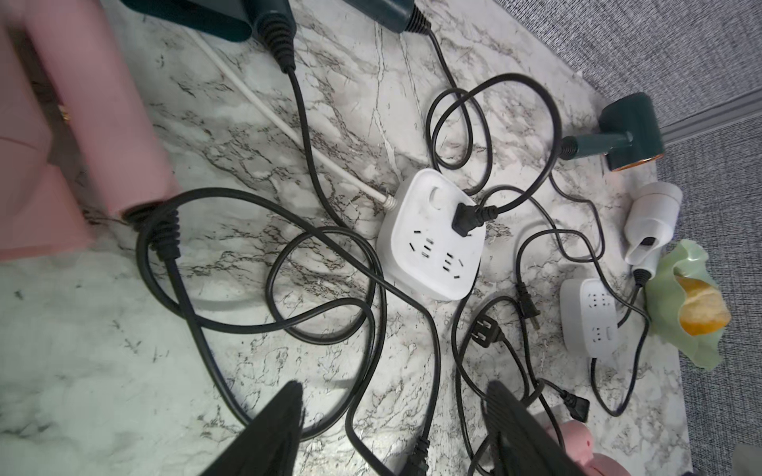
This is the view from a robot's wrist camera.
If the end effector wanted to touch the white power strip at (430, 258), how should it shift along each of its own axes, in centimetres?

3.4 right, 2.5 down, 13.3 forward

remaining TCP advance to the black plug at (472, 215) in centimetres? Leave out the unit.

15.2

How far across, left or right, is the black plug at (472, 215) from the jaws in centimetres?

7.2 right

